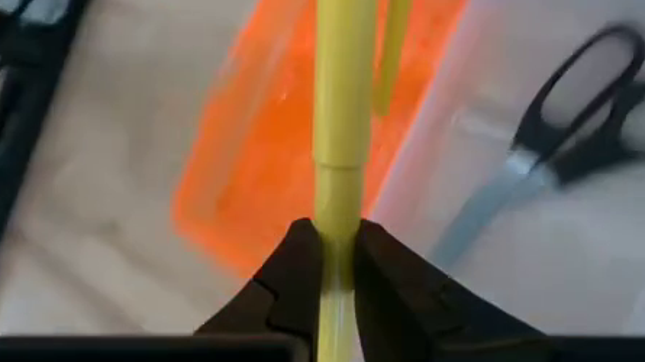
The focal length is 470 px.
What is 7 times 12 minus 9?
7 times 12 minus 9 is 75.
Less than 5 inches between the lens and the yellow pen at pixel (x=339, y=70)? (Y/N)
Y
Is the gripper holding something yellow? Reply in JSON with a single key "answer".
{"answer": "yes"}
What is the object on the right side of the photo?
It is a pair of scissors with black handles.
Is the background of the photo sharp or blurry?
The background is blurry.
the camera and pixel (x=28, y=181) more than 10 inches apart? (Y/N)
Y
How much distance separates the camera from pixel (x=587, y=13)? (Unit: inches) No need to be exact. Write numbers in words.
ten inches
